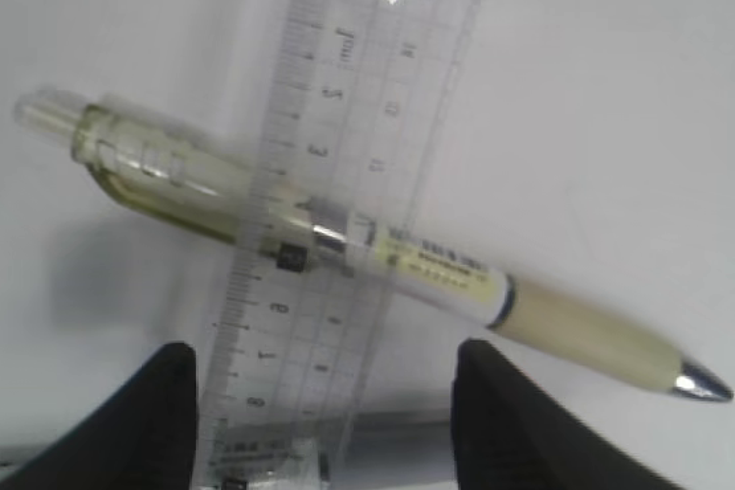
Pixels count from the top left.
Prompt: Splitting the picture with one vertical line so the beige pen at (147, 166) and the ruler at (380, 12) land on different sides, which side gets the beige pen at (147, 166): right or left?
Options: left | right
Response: left

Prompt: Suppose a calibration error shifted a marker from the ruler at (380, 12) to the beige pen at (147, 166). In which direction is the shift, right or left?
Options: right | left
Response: left

